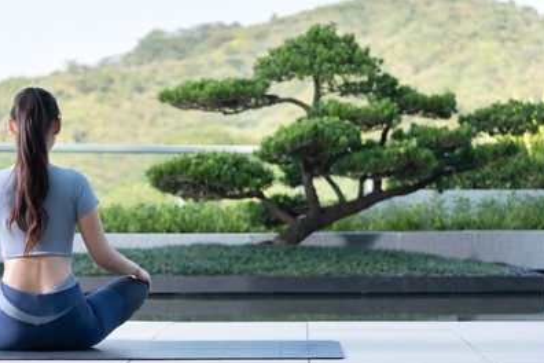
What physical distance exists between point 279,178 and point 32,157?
27.6 feet

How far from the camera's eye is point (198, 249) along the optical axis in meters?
12.1

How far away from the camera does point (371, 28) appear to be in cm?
4784

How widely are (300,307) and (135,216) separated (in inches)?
196

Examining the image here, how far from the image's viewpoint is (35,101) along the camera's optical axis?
4.78 metres

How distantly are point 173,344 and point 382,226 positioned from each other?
28.7ft

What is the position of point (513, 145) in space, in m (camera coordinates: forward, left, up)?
(13.18, -2.63, 0.40)

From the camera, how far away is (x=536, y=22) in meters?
47.2

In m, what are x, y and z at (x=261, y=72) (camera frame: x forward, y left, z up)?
(12.94, 0.11, 1.18)

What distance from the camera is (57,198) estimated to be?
4.87 m

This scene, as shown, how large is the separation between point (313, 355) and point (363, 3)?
44.4 meters

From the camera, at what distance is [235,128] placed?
45129mm

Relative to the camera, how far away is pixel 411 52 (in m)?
45.9

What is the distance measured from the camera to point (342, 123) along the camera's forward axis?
1206 centimetres

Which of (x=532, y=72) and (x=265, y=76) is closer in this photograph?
(x=265, y=76)

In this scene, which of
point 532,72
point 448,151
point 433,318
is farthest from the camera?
point 532,72

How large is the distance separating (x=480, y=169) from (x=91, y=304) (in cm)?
956

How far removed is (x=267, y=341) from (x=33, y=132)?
1568 millimetres

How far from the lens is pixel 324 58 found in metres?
12.7

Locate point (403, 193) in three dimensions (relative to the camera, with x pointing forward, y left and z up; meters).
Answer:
(13.06, -1.42, -0.13)

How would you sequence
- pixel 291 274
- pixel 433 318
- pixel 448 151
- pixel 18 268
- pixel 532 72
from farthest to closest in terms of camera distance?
pixel 532 72 > pixel 448 151 > pixel 291 274 > pixel 433 318 > pixel 18 268

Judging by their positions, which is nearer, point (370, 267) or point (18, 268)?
point (18, 268)

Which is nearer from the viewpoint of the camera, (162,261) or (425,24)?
(162,261)
